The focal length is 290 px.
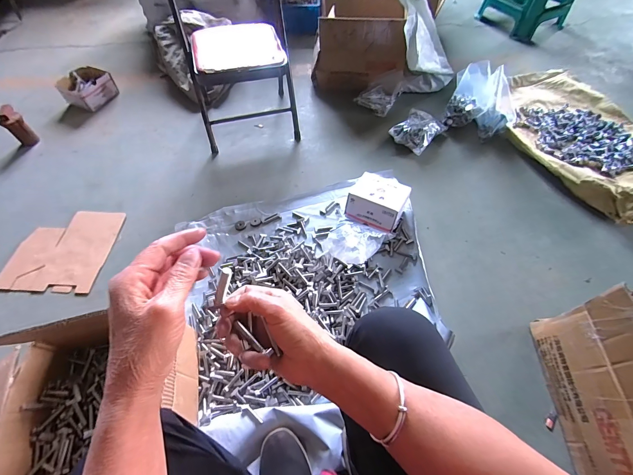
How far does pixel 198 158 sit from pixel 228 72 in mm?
313

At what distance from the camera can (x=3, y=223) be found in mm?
904

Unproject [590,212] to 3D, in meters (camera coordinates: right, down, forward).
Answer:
(0.832, -0.077, 0.889)

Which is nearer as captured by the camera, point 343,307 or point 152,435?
point 152,435

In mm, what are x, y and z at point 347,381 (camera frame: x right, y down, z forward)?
(28, 130, 265)

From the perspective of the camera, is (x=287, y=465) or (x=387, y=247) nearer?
(x=287, y=465)

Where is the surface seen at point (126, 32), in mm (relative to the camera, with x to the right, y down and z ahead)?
(-993, -1068, 1524)

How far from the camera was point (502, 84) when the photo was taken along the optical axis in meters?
0.996

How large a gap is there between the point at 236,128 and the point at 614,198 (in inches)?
48.82

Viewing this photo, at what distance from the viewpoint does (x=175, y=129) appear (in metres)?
1.110

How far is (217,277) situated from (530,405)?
0.788 metres

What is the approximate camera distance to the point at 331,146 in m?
1.083

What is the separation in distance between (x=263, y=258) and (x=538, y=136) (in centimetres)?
107.0

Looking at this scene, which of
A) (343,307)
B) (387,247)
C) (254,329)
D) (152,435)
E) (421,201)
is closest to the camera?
(152,435)

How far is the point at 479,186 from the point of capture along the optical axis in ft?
3.081

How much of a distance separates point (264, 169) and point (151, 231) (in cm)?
39.8

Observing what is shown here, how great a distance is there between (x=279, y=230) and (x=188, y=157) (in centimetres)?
47.0

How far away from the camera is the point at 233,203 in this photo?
919 millimetres

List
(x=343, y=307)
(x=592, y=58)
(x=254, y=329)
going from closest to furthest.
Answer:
(x=254, y=329), (x=343, y=307), (x=592, y=58)

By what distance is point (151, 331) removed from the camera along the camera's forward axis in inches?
8.19

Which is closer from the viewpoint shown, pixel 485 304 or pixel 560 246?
pixel 485 304

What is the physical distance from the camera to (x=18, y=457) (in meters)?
0.481

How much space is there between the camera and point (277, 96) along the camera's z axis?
121.4cm
